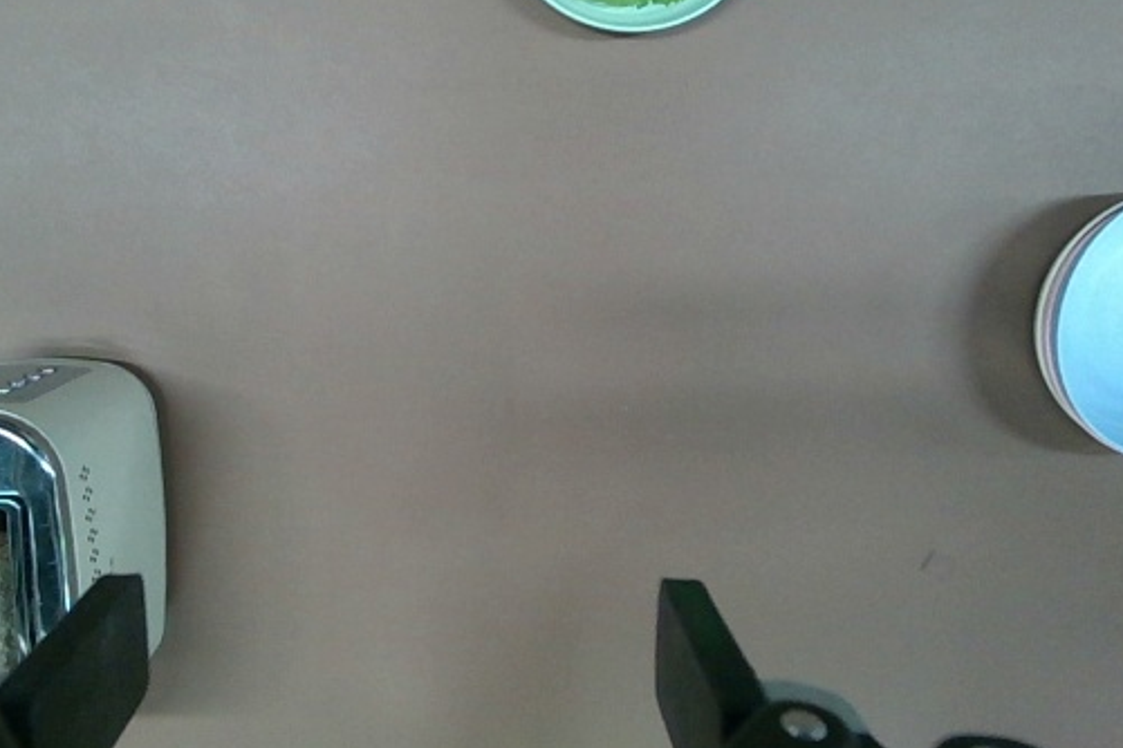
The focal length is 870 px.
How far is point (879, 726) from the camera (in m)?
0.699
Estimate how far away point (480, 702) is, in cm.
69.5
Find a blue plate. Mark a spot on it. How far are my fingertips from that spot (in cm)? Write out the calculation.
Where the fingertips would meet: pixel (400, 631), depth ~ 16.4 cm
Blue plate: pixel (1117, 328), depth ~ 63.2 cm
Forward = object depth - fingertip depth = 63.2 - 16.4 = 46.8 cm
Right of the fingertips ~ 49.6 cm
Down from the fingertips ~ -4.4 cm
Straight-line distance = sqrt(forward**2 + right**2 + down**2) = sqrt(46.8**2 + 49.6**2 + (-4.4)**2) = 68.3 cm
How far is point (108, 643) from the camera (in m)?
0.135
